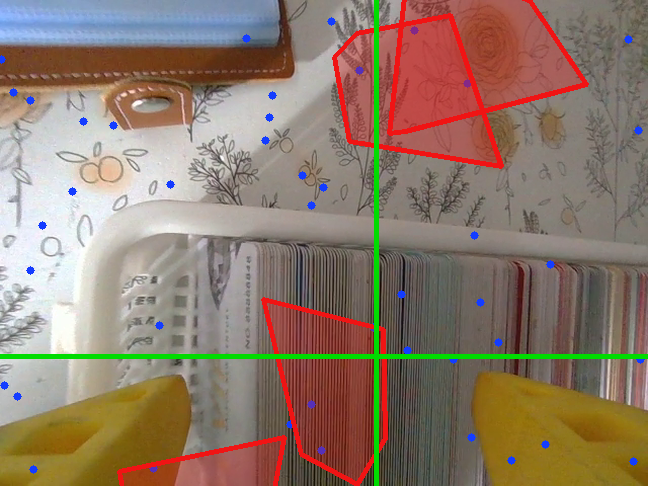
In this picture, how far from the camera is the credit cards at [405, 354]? 11.4 cm, roughly.
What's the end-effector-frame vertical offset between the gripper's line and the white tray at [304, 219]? 2.8 cm up in the wrist view.
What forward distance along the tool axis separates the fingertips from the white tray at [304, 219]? I'd say 4.1 cm.
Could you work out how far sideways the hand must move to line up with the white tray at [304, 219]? Something like 0.7 cm to the left.
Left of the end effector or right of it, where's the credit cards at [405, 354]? Right, judging by the image.
